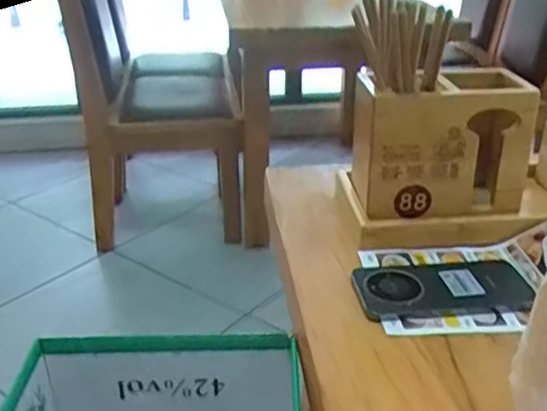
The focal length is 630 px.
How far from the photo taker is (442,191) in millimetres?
666

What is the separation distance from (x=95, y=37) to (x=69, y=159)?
78.5 centimetres

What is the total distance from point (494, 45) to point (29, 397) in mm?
2456

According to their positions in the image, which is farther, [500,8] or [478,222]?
[500,8]

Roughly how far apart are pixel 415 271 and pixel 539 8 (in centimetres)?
212.2

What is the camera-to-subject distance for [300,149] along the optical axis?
2.473 meters

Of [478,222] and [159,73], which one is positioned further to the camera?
[159,73]

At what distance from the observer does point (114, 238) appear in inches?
80.50

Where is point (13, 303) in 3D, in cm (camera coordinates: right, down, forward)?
(-73.8, 27.8, 179.3)

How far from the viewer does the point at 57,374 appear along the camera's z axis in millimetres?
600

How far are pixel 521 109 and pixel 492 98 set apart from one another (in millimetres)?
32

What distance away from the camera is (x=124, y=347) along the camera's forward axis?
1.992ft

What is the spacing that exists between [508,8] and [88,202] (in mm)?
1780

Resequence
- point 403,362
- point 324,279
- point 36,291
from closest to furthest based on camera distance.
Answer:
point 403,362 < point 324,279 < point 36,291

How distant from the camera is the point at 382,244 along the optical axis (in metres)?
0.653

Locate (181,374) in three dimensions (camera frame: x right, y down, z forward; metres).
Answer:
(-0.090, 0.164, 0.619)

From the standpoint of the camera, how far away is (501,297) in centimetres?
57.5

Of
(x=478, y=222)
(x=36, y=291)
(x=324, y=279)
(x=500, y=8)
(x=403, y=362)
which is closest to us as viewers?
(x=403, y=362)

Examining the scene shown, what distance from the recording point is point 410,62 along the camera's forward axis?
0.616 m

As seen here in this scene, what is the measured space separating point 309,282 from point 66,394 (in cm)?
25.9

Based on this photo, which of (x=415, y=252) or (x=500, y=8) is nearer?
(x=415, y=252)

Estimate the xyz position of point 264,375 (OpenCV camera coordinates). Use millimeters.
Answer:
(-9, 170, 634)

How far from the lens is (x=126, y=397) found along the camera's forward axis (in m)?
0.626
